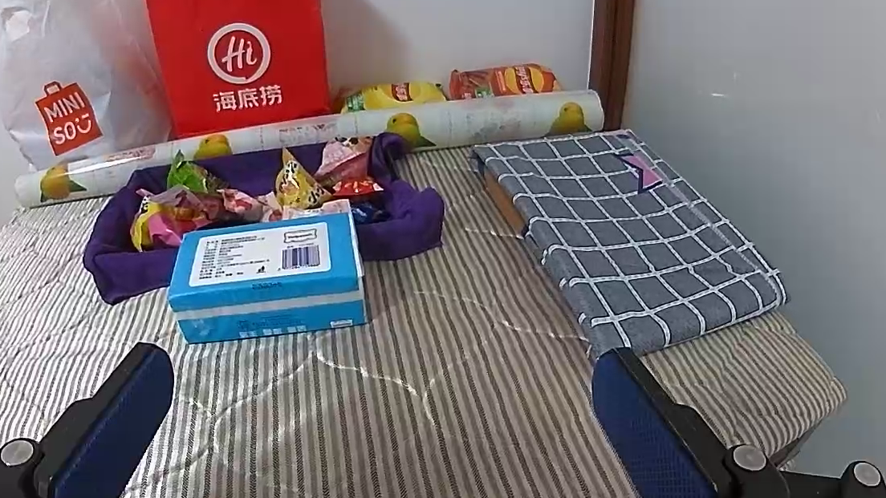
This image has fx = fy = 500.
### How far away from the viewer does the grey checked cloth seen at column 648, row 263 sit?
roughly 15.9 inches

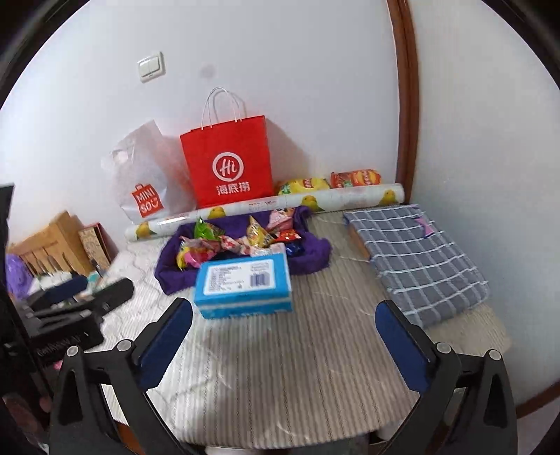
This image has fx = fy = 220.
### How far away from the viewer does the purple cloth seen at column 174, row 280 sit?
roughly 15.2 inches

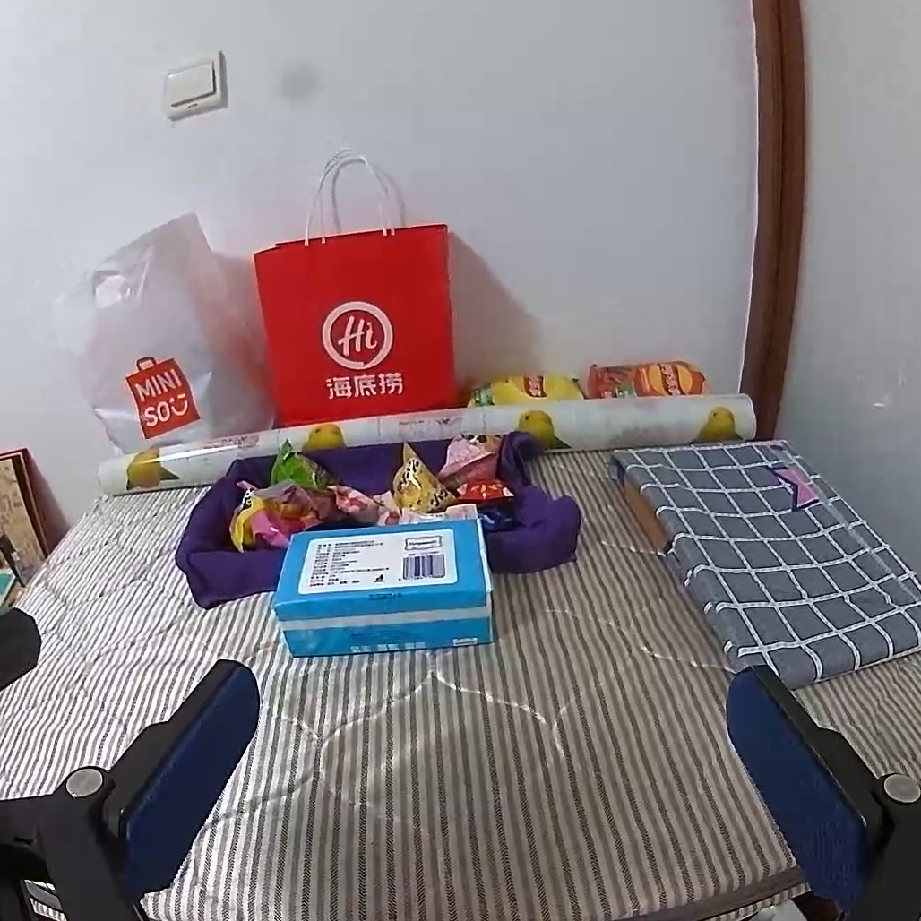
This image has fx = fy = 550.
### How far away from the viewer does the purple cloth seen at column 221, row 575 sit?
roughly 17.3 inches

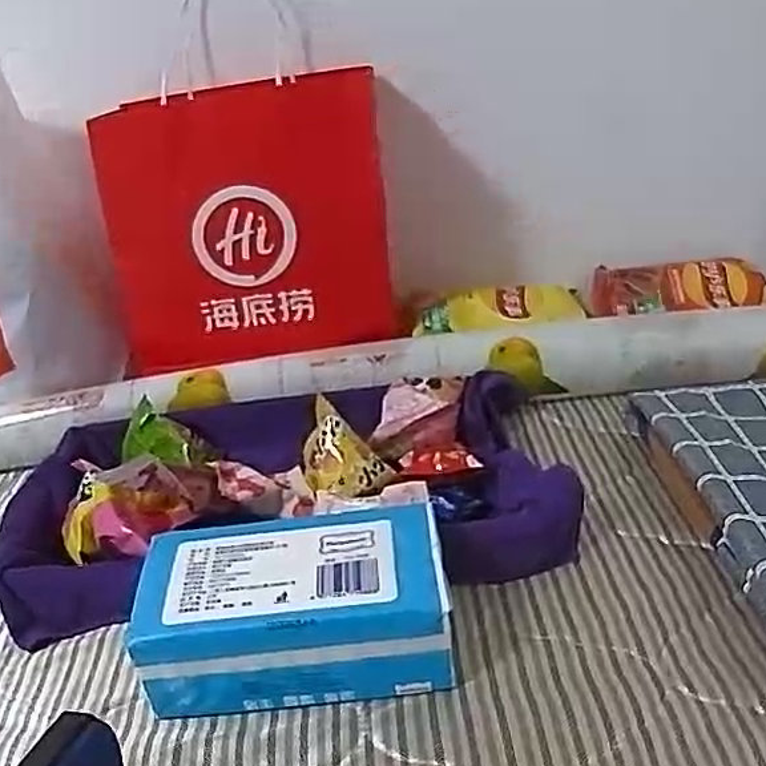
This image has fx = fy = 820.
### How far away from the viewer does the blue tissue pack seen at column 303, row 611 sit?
roughly 14.5 inches

